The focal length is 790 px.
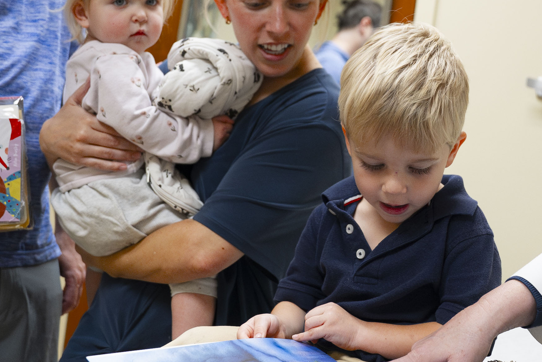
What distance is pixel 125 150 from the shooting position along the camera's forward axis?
1.68 meters

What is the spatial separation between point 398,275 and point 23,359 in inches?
43.3

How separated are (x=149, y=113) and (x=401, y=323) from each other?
0.70 metres

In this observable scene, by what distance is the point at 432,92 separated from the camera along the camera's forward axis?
3.79ft

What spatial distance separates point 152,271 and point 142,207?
0.47 ft

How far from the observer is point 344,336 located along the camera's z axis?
1.13 m

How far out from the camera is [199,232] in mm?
1460

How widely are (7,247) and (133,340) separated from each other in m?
0.51

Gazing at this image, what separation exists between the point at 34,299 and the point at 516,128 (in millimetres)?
1792

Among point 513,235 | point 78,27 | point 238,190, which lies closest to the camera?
point 238,190

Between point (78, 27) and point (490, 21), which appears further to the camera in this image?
point (490, 21)

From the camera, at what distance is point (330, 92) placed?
1.57 meters

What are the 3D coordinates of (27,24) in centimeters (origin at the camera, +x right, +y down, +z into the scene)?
(-56, -37, 190)

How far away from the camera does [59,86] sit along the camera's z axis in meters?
2.00

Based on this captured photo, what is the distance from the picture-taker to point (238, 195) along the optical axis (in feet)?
4.80

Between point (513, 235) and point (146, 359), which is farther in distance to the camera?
point (513, 235)

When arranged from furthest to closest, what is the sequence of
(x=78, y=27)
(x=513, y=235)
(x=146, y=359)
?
(x=513, y=235) > (x=78, y=27) > (x=146, y=359)

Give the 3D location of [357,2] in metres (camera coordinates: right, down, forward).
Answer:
(0.34, -0.70, 3.05)

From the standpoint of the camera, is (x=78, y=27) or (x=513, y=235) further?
(x=513, y=235)

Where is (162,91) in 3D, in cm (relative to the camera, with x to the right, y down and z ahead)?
(-21, -18, 162)

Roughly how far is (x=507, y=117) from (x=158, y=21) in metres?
1.57

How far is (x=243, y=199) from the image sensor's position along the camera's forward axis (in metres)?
1.46

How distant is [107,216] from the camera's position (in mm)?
1574
